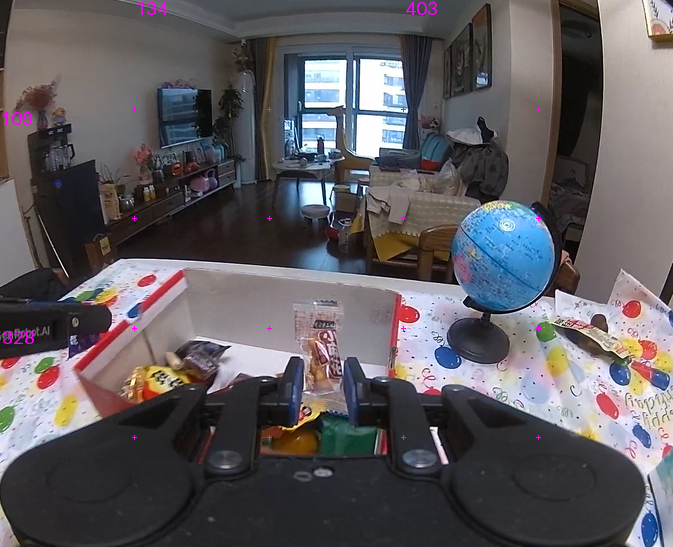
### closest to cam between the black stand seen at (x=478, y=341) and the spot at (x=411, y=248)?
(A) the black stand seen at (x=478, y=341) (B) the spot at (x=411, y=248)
A

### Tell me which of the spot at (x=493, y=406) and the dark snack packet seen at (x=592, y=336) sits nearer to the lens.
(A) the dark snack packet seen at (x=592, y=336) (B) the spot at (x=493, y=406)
B

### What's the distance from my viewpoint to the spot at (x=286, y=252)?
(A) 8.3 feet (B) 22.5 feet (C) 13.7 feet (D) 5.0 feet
A

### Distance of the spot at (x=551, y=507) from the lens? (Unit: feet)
0.1 feet

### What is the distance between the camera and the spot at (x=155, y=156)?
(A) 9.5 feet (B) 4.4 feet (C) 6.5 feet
A

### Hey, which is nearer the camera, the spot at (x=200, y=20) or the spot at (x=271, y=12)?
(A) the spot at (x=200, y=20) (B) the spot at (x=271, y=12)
A

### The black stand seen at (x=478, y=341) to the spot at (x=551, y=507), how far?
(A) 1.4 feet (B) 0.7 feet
A

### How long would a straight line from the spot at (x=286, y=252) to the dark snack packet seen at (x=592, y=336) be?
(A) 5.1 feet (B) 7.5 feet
B

